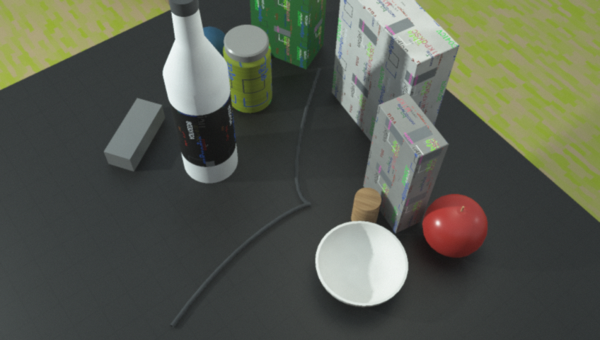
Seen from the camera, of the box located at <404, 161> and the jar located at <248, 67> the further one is the jar.
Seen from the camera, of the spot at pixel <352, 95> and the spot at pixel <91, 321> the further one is the spot at pixel <352, 95>.
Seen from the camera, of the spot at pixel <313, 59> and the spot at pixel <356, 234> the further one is the spot at pixel <313, 59>.
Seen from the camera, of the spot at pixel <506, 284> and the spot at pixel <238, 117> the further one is the spot at pixel <238, 117>.
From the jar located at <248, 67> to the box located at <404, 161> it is 0.265 m.
